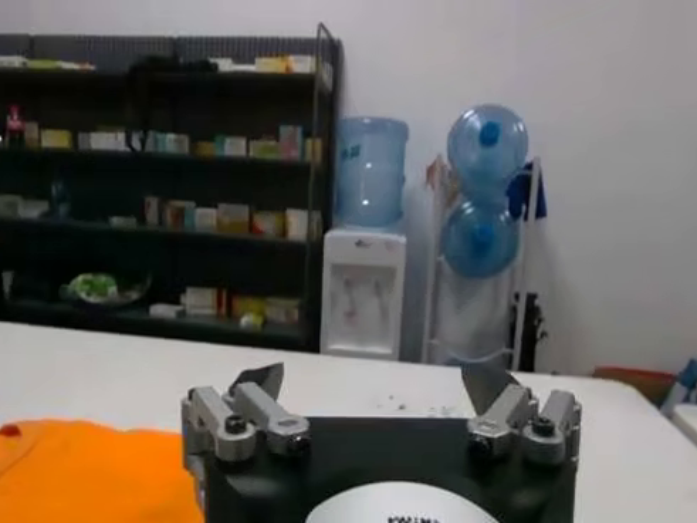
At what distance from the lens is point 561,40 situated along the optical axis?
69.60 inches

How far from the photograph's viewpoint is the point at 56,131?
2.005 m

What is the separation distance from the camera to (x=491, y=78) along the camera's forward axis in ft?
6.030

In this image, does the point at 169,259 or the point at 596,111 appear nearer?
the point at 596,111

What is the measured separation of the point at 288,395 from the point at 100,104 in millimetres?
1959

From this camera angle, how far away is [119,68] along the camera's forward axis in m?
2.016

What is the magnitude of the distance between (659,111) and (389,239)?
116.9cm

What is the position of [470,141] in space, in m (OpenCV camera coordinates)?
(0.403, -0.395, 1.530)

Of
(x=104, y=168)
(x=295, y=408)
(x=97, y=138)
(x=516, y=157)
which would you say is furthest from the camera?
(x=104, y=168)

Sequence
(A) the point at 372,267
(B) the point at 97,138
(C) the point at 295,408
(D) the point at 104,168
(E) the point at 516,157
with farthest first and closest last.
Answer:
(D) the point at 104,168 → (B) the point at 97,138 → (A) the point at 372,267 → (E) the point at 516,157 → (C) the point at 295,408

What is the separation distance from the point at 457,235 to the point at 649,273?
900mm

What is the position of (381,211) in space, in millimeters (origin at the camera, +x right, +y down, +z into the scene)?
(122, -188, 1742)

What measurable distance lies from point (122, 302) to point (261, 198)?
761 mm

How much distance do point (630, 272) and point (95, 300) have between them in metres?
2.236

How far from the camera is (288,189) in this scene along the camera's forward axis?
2.066 meters

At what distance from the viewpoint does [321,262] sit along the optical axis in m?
2.032

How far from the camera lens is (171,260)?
2189 millimetres

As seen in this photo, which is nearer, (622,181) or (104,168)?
(622,181)

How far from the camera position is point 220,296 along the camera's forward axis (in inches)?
82.02

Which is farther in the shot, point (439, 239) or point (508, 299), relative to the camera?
point (508, 299)

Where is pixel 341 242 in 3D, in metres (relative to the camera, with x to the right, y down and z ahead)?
(-0.025, -0.068, 1.672)

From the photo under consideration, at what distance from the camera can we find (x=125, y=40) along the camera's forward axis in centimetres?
201.4

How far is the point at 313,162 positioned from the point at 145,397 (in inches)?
53.48
